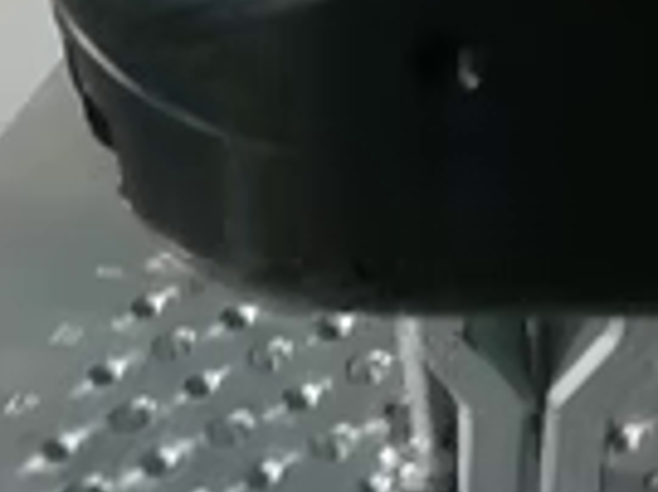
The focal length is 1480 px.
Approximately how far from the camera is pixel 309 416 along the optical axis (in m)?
0.269

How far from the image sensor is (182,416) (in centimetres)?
27.4

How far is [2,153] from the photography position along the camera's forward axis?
355mm

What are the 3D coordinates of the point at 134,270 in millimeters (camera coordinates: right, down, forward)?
(-40, 5, 312)

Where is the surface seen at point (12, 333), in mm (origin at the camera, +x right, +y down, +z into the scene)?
(-63, 18, 301)

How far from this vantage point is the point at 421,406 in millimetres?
247

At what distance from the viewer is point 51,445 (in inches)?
10.79

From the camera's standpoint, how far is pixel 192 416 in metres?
0.274

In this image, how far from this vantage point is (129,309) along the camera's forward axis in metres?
0.302

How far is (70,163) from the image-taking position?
1.139 ft

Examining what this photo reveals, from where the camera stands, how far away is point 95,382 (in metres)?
0.287
